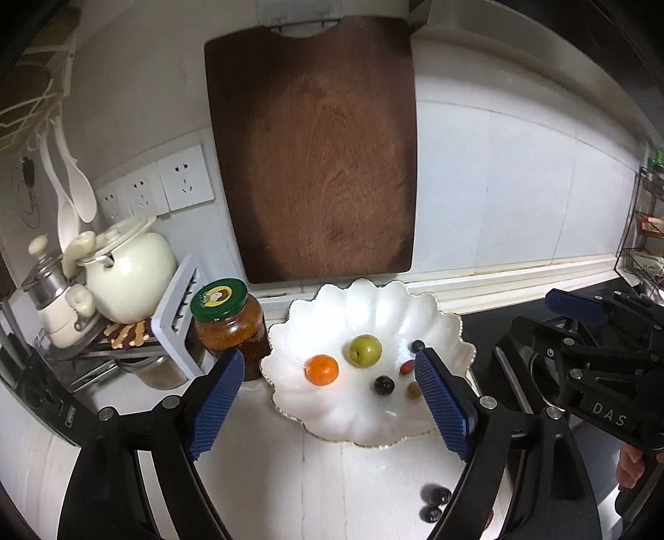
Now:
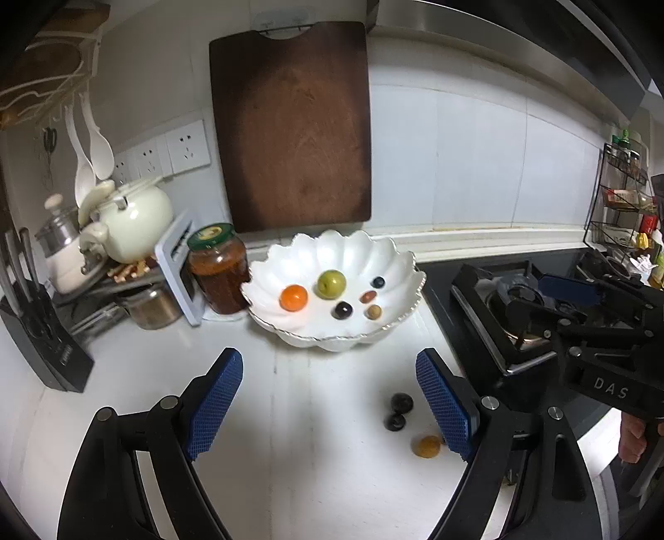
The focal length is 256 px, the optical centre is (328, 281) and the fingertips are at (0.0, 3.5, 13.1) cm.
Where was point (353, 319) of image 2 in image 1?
[391, 398]
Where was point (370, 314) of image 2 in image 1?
[410, 392]
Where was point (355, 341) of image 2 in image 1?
[394, 428]
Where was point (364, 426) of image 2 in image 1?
[400, 519]
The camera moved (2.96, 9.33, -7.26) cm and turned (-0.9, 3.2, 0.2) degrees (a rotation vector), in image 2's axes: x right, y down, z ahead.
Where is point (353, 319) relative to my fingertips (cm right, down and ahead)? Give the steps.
In image 1: (391, 398)
Lens distortion: too large to triangulate
Estimated depth ≈ 39.4 cm
Right of the camera ≈ 3.9 cm
Down from the camera ≈ 6.0 cm
From the fingertips = (right, down, depth) − fingertips = (3.9, 6.0, 39.4) − (0.0, 3.5, 13.1) = (3.9, 2.5, 26.3) cm
Would the fingertips close on that exact spot? no
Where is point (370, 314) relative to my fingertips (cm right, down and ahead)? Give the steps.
In image 1: (410, 392)
Lens distortion: too large to triangulate
Estimated depth ≈ 38.5 cm
Right of the camera = (x − centre x) × depth / focal length = (370 − 328) × 38.5 / 256 = 6.3 cm
Down from the camera = (y − centre y) × depth / focal length = (314 − 281) × 38.5 / 256 = 5.0 cm
From the fingertips = (right, down, depth) − fingertips = (6.3, 5.0, 38.5) − (0.0, 3.5, 13.1) = (6.3, 1.5, 25.4) cm
Would the fingertips close on that exact spot? no
